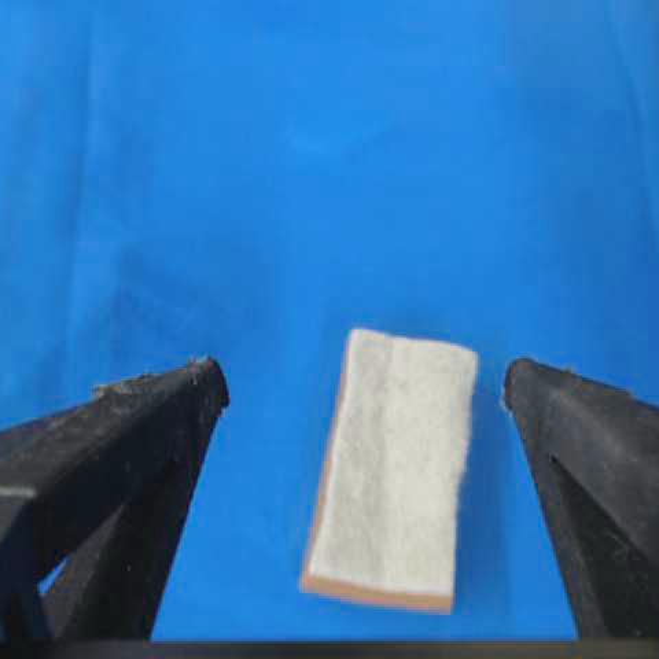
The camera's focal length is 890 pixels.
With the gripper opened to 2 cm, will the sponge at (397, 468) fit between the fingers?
Nope.
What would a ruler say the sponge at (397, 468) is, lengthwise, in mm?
110 mm.
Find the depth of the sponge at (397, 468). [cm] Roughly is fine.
36 cm.
